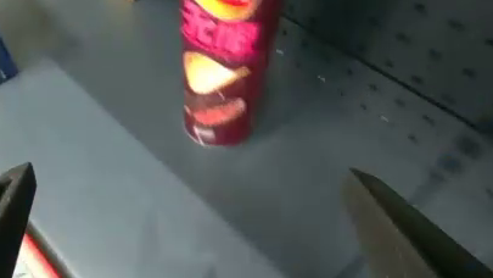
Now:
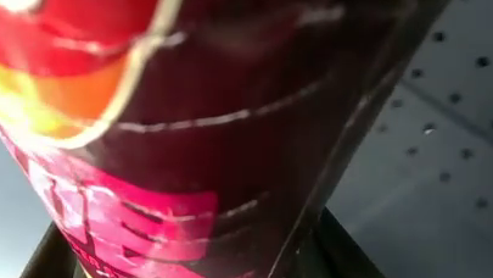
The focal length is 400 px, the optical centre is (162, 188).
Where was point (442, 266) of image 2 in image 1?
[349, 148]
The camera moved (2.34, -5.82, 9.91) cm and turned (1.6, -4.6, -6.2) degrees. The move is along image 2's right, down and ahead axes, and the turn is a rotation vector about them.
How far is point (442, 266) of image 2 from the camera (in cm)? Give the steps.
Match in image 1: (349, 148)
Lens distortion: small
With the camera's turn undone = (349, 148) rotated by (-1.6, 4.6, 6.2) degrees = (392, 181)
Shift in y = 181 - 266 = -85 px
Pixels from centre = 181 - 188 = -7 px
Depth = (focal length × move down - pixels from centre × move ahead) / shift = (400 × (-5.82) - (-7) × 9.91) / (-85) = (-2328 - (-69.37)) / (-85) = -2258.63 / (-85) = 26.6 cm
